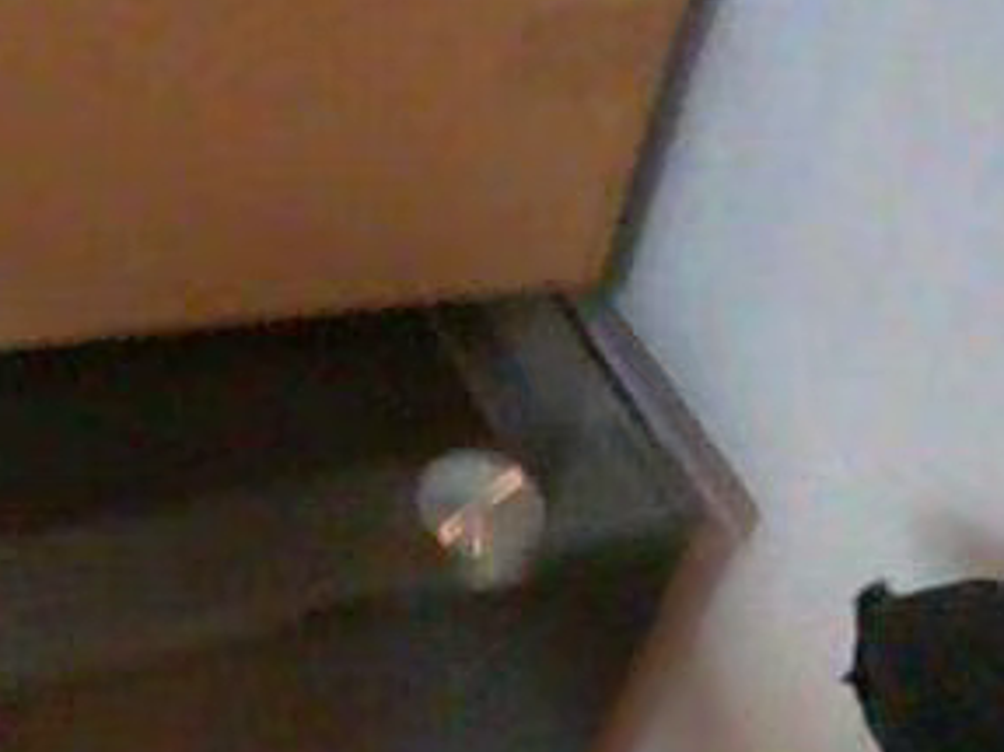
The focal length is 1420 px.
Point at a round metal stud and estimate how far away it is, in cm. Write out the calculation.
Position in the image: (477, 508)
Edges: (421, 517), (543, 517)
Span in the image = 543 - 421 = 122 px
Actual span ~ 2.7 cm
Depth = focal length * actual span / span in the image = 1420 * 2.7 / 122 = 31.4 cm
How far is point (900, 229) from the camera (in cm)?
26.6
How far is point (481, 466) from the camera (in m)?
0.321
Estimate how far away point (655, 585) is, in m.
0.329
